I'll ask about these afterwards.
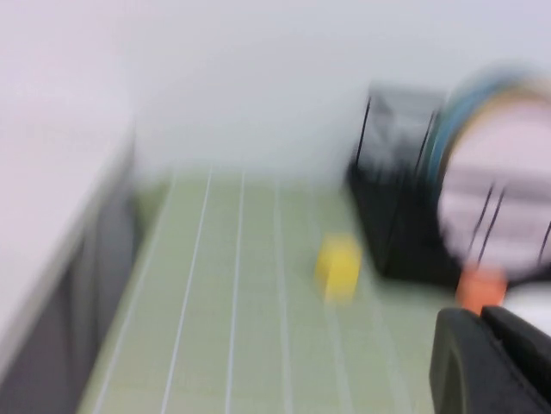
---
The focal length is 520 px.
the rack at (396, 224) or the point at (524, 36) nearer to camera rack at (396, 224)
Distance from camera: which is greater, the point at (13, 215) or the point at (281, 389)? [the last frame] point at (13, 215)
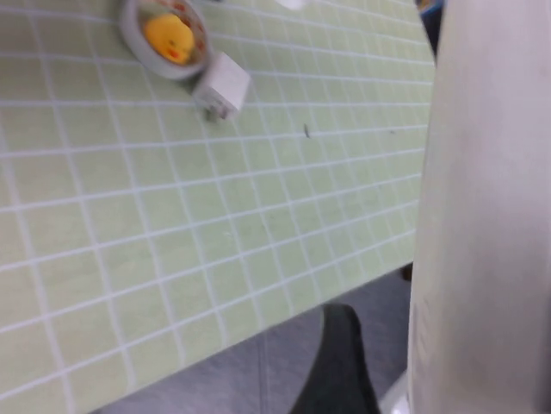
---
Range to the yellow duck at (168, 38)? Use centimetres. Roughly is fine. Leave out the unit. 51
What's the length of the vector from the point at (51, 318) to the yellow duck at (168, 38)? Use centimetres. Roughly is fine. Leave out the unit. 29
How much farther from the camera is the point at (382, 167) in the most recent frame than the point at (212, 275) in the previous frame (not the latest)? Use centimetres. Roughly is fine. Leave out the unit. 26
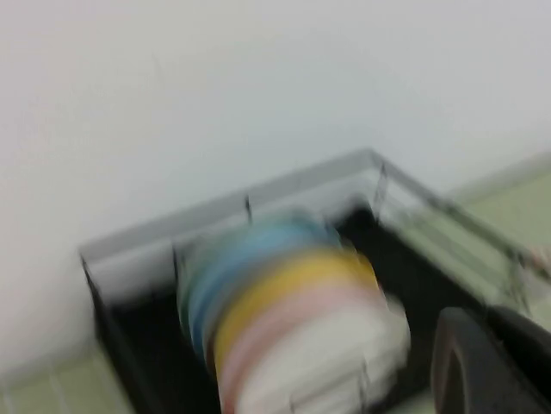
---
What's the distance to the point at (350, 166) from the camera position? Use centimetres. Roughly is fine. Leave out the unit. 70
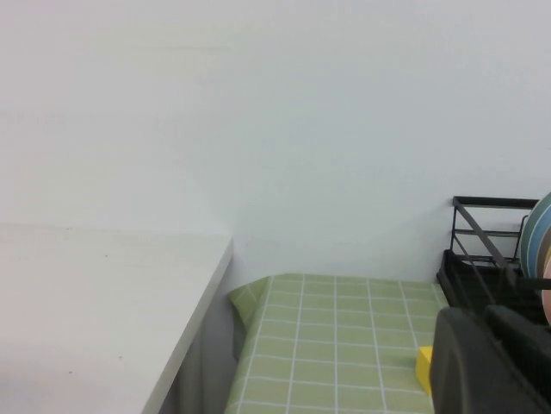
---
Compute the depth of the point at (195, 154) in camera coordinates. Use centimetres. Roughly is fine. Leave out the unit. 79
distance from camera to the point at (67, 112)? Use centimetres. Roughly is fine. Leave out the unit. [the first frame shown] 75
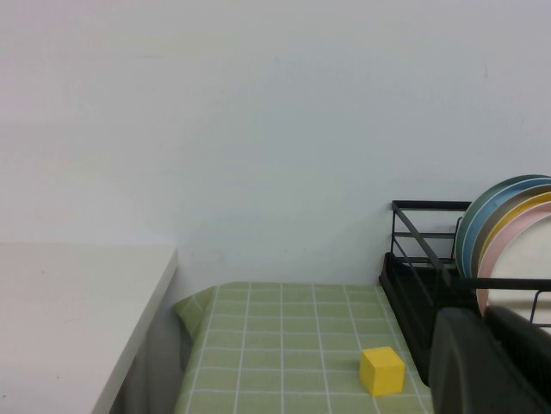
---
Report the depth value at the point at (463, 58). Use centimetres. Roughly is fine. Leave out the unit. 72
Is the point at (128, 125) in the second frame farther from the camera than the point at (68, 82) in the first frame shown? No.
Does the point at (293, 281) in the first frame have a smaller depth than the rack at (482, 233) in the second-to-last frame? Yes.
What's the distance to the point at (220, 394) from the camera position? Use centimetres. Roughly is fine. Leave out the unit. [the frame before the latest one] 91
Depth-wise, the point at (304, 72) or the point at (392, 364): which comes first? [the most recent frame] point at (392, 364)
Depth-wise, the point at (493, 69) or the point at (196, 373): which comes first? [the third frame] point at (196, 373)
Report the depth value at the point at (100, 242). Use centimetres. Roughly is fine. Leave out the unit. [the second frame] 43
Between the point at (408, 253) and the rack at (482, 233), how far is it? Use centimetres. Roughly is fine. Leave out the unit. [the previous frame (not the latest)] 17
